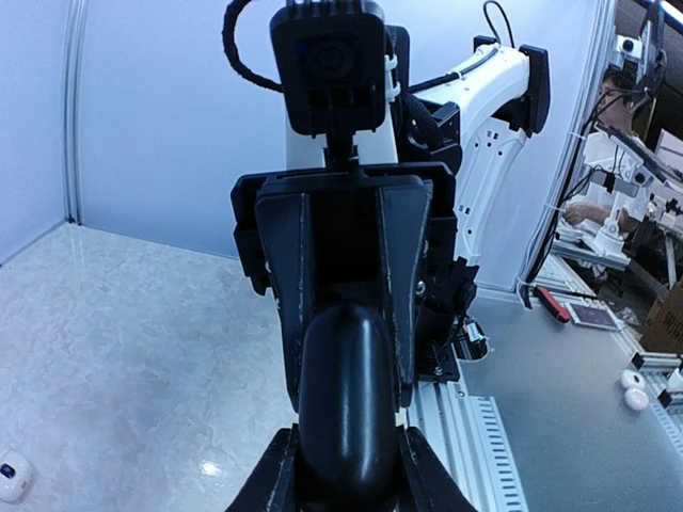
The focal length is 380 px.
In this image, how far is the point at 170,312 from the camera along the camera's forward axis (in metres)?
0.506

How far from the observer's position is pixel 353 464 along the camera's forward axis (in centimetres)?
7.1

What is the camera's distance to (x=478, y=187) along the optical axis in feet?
1.414

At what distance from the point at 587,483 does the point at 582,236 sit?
1.064 meters

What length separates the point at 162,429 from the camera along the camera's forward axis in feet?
1.099

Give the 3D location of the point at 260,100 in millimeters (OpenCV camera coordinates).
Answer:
(-147, -279, 626)

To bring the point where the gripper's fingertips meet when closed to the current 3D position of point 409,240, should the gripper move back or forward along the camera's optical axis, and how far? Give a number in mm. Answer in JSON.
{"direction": "forward", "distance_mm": 33}

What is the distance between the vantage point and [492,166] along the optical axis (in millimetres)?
424

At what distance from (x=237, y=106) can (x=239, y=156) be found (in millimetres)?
95

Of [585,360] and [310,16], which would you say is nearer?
[310,16]

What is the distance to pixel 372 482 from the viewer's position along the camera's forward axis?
70mm

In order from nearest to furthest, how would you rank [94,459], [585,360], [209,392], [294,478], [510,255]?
1. [294,478]
2. [94,459]
3. [209,392]
4. [585,360]
5. [510,255]

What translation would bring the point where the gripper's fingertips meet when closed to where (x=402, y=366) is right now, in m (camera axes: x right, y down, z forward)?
(0.016, -0.019, 0.012)

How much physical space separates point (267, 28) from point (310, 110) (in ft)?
1.910

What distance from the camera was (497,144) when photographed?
41.6 centimetres

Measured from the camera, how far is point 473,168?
0.426m

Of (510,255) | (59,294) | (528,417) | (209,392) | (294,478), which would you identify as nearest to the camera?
(294,478)

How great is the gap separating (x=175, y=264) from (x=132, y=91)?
1.183ft

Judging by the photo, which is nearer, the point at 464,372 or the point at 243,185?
the point at 243,185

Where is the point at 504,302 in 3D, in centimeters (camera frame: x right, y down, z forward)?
(32.9, 9.3, 71.7)

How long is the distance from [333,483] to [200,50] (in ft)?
2.348

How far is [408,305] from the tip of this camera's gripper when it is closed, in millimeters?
45

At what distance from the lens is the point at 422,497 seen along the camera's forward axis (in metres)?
0.063

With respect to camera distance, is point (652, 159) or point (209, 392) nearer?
point (209, 392)

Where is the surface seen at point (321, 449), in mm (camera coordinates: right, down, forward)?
(-5, 42, 74)

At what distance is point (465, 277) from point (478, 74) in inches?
10.39

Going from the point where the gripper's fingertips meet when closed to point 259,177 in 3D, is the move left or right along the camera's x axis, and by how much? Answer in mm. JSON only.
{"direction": "left", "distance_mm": 39}
